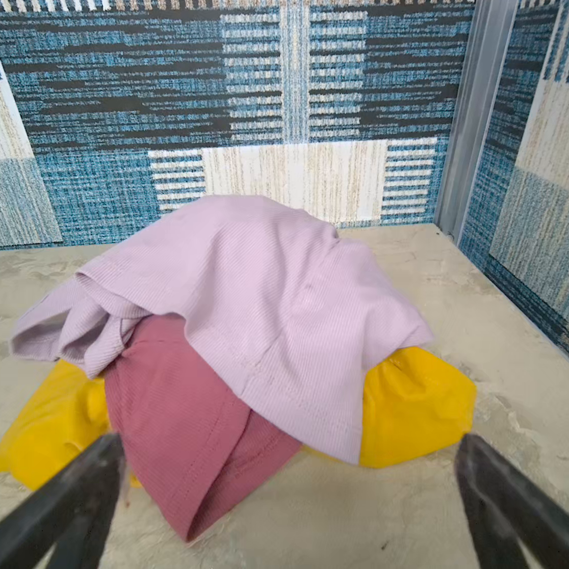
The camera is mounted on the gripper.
so is the dusty-pink cloth near x=205, y=450 left of the tool tip or what
Write 1 for yes and 0 for no. 1
How much approach distance remains between the fingertips and the dusty-pink cloth near x=205, y=450 (centimeters)? Number only. 6.5
How far is the yellow cloth near x=419, y=395 from my fingertips (centimeters)? Number only. 14.2
How far is the pale lilac cloth near x=286, y=300 beyond where the jaws currently end, along the gripper axis (centimeters)? Number only. 12.2
